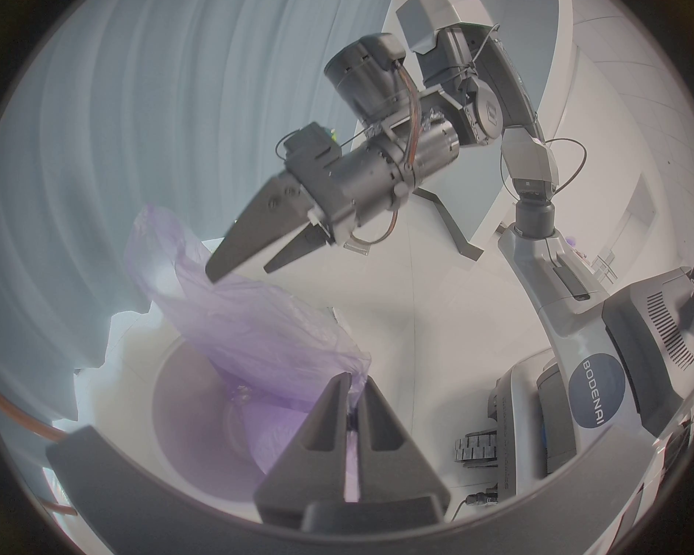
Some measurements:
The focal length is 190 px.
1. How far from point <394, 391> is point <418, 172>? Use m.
Approx. 0.477 m
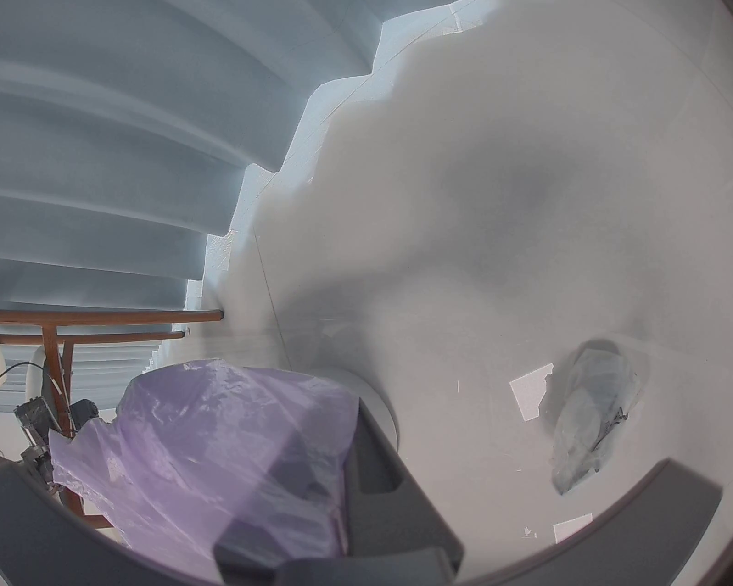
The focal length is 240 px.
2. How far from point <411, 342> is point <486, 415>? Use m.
Approx. 0.113 m
